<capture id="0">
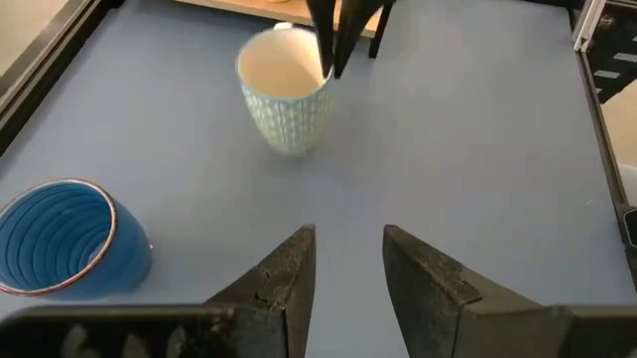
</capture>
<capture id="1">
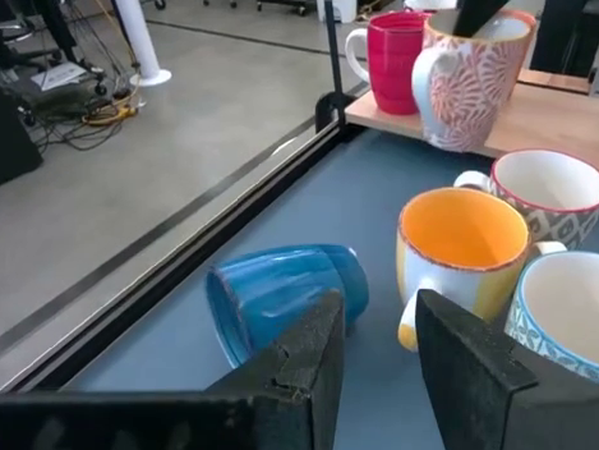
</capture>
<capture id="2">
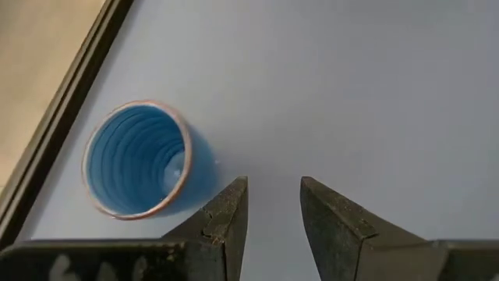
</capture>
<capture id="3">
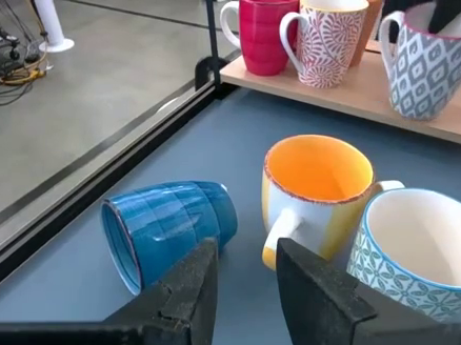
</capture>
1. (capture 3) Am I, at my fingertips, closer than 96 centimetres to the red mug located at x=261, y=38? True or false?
True
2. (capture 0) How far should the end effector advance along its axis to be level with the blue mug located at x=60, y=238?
14.4 centimetres
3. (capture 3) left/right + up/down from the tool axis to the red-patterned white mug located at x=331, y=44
Right 13.5 centimetres; up 8.6 centimetres
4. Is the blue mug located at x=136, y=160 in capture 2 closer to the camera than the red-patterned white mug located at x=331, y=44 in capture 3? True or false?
True
